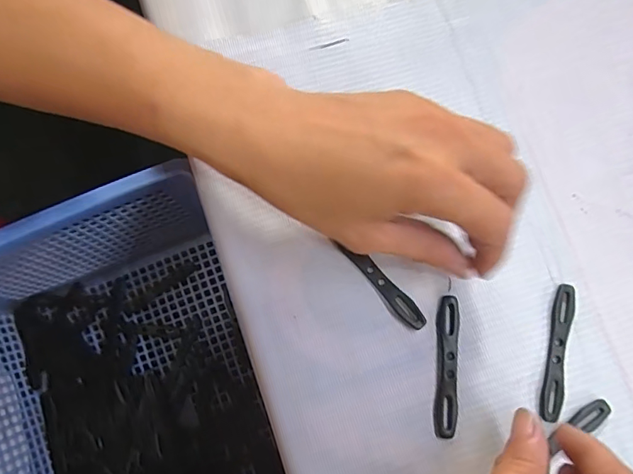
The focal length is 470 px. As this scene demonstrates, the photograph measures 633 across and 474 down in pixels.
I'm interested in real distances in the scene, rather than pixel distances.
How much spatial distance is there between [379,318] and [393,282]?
0.066 feet

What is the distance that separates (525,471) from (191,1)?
0.983 feet

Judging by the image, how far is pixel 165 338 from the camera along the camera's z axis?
0.39 metres

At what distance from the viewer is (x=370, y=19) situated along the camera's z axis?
0.28 meters

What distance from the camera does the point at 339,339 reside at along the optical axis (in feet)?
0.78

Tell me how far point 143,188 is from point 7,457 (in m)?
0.22

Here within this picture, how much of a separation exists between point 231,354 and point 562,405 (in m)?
0.25

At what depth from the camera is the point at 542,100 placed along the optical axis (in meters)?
0.27

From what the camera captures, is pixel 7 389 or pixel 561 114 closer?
pixel 561 114

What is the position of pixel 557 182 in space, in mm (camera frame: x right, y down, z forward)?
(134, -30, 259)

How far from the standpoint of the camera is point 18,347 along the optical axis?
0.39 m

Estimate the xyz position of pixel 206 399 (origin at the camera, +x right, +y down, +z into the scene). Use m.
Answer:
(-0.090, 0.133, 0.382)

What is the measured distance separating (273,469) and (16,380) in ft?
0.71

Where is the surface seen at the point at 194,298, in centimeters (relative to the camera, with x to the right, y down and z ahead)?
(-10.3, 5.1, 39.2)

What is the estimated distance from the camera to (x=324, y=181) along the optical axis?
180 millimetres

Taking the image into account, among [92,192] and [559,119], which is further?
[92,192]

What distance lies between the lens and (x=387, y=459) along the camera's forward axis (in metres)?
0.23

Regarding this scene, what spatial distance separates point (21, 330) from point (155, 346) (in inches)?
4.50

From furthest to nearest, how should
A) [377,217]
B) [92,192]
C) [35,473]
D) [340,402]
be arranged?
[35,473]
[92,192]
[340,402]
[377,217]

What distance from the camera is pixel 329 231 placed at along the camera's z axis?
0.20 meters

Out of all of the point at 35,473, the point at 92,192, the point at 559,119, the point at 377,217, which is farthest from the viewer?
the point at 35,473

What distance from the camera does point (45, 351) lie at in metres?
0.39

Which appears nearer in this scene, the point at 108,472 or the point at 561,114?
the point at 561,114
